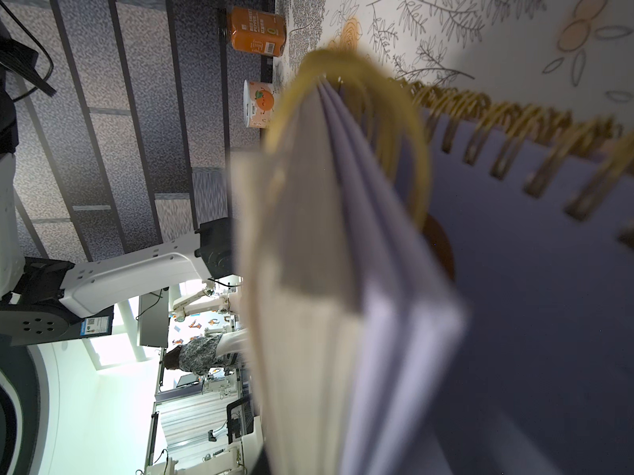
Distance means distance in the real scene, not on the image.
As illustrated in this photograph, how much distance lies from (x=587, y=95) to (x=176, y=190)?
73.0cm

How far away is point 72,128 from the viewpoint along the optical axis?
0.53m

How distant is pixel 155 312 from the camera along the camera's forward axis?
947mm

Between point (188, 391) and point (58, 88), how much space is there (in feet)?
11.12

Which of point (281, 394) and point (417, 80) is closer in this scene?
point (281, 394)

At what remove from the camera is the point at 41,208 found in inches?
23.05

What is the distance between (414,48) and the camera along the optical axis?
0.17 meters

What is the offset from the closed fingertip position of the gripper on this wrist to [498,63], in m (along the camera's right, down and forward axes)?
(0.085, -0.127, 0.030)

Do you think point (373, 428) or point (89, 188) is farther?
point (89, 188)

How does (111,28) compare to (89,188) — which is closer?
(111,28)

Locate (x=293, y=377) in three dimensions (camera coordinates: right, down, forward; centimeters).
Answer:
(-0.6, 3.4, 7.0)

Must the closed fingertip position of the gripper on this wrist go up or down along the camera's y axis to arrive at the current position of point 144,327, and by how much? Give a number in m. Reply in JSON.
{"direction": "down", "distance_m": 0.235}

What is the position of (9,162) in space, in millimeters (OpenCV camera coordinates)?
(-344, -78, 294)

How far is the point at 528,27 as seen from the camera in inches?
4.42

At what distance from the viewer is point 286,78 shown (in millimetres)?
454

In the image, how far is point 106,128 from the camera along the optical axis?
552 mm

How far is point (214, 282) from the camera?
0.42 metres

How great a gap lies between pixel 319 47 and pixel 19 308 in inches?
19.17

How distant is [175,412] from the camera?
3.00 metres

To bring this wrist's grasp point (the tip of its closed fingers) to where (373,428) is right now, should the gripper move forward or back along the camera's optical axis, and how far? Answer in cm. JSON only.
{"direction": "back", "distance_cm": 2.1}

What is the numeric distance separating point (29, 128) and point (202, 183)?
320 mm

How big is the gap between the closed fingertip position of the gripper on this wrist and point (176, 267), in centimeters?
36.0

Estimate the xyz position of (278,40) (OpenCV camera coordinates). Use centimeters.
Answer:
(-6.4, -30.2, 43.8)

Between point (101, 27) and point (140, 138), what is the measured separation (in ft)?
0.60

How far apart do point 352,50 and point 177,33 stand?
459 mm

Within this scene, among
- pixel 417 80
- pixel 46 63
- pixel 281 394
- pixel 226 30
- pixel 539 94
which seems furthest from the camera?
pixel 46 63

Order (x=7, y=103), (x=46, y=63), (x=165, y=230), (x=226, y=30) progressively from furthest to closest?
(x=165, y=230)
(x=46, y=63)
(x=226, y=30)
(x=7, y=103)
